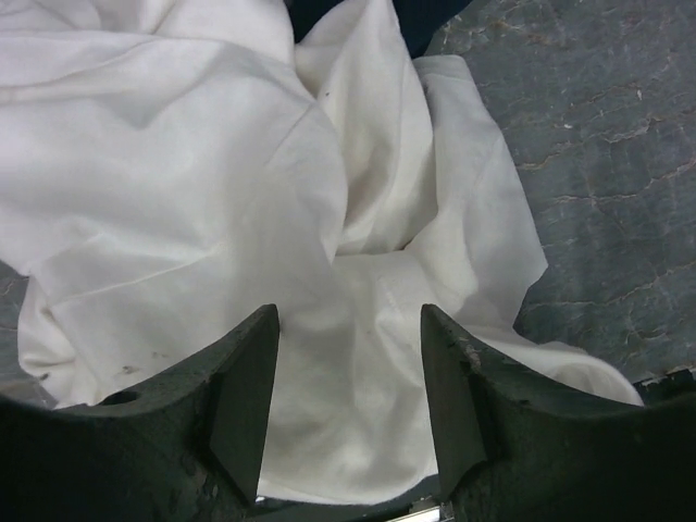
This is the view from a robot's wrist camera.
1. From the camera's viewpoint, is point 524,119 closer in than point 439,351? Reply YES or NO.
NO.
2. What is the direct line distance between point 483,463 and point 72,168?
Approximately 0.165 metres.
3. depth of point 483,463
Approximately 0.078 metres.
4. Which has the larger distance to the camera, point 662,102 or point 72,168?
Point 662,102.
